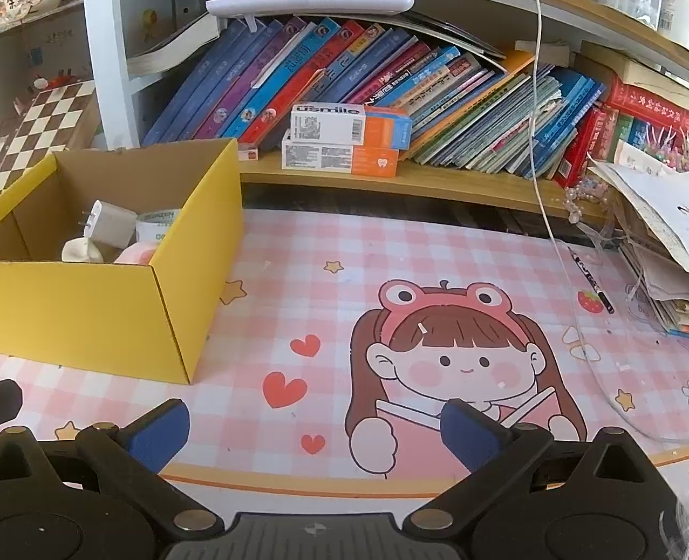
What's the distance from my viewpoint to the pink checked desk mat @ (305, 272)?
=> 40.2 centimeters
Which is the more faraway one, pixel (122, 477) or pixel (457, 264)?
=> pixel (457, 264)
Judging from the image, how far is the pen @ (591, 282) from the pink checked desk mat @ (305, 272)?
=> 34.8 centimeters
whats closer to the camera pixel (582, 169) or the pen @ (591, 282)
=> the pen @ (591, 282)
Tell me the depth offset from pixel (15, 373) to pixel (274, 34).
=> 16.8 centimeters
Find the real distance, not the image one, between pixel (15, 373) and pixel (582, 169).
=> 74.9 centimeters
